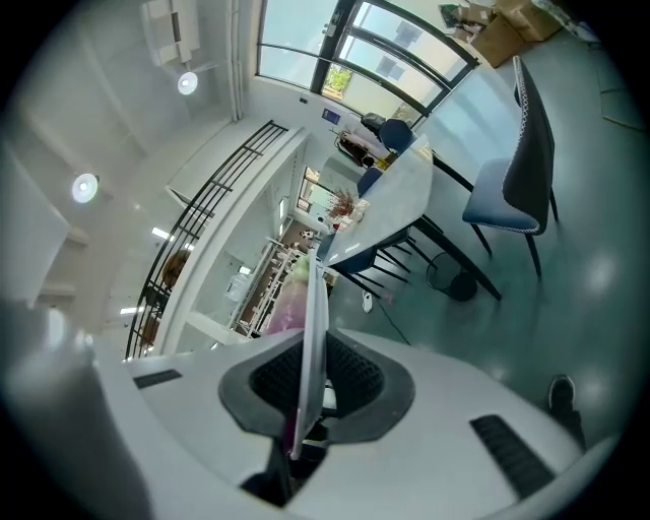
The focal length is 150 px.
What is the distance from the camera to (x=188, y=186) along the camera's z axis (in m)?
2.315

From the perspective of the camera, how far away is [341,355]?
8.8 cm

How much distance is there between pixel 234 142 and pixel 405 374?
3.996 metres

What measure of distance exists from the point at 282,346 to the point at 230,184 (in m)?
3.339

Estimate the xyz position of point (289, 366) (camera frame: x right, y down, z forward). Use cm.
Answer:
(-2.0, 6.2, 7.6)

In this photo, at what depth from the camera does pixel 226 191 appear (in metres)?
2.489

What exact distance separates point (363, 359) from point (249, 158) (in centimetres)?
356.1

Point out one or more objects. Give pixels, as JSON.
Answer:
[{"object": "plate", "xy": [311, 325]}, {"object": "eggplant", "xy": [286, 303]}]

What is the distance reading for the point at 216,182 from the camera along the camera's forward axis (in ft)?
7.912

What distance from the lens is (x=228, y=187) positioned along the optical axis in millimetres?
2479

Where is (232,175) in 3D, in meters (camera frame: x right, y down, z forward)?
(-1.783, -1.575, 2.478)

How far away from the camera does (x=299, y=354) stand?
0.086 meters

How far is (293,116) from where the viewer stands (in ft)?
8.825

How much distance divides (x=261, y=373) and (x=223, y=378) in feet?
0.056

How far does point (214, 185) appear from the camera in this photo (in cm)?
241.0
